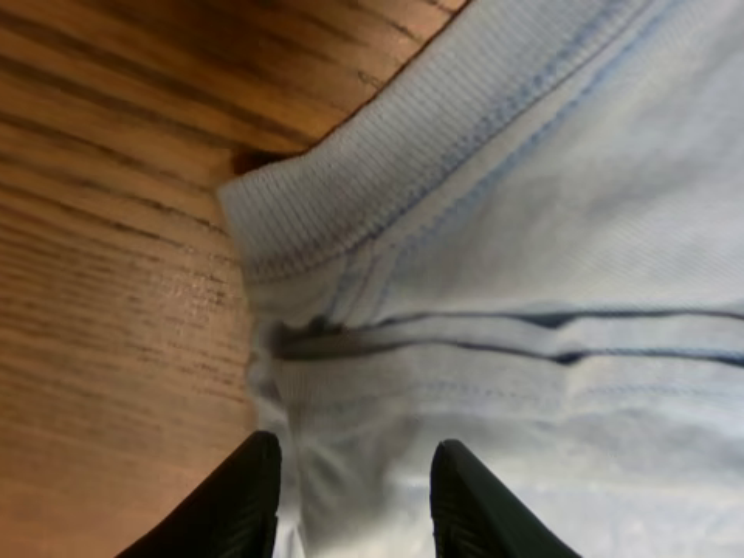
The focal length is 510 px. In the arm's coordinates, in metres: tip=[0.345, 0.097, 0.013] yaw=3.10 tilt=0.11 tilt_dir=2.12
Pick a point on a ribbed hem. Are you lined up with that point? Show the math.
Ribbed hem: pixel (312, 206)
Where the gripper would land: (351, 387)
Offset right in the image ≈ -0.007 m
Offset up in the image ≈ 0.042 m
Image right, in the arm's axes = (cos(yaw), sin(yaw)) = (cos(3.10), sin(3.10)) = (-0.999, 0.042)
Image up, in the arm's axes = (-sin(yaw), cos(yaw)) = (-0.042, -0.999)
Move = offset right × image right + offset up × image up = -0.007 × (-0.999, 0.042) + 0.042 × (-0.042, -0.999) = (0.005, -0.042) m
Goal = tip + move = (0.345, 0.097) + (0.005, -0.042) = (0.350, 0.055) m
Length of the move = √(0.005² + (-0.042)²) = 0.042 m
Lined up (within 0.02 m)? 0.042 ≥ 0.02, so no
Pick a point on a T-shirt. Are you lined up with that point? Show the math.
T-shirt: pixel (549, 253)
Where the gripper would land: (351, 387)
Offset right in the image ≈ 0.039 m
Offset up in the image ≈ 0.033 m
Image right, in the arm's axes = (cos(yaw), sin(yaw)) = (cos(3.10), sin(3.10)) = (-0.999, 0.042)
Image up, in the arm's axes = (-sin(yaw), cos(yaw)) = (-0.042, -0.999)
Move = offset right × image right + offset up × image up = 0.039 × (-0.999, 0.042) + 0.033 × (-0.042, -0.999) = (-0.040, -0.031) m
Goal = tip + move = (0.345, 0.097) + (-0.040, -0.031) = (0.305, 0.066) m
Length of the move = √((-0.040)² + (-0.031)²) = 0.051 m
Lined up (within 0.02 m)? 0.051 ≥ 0.02, so no
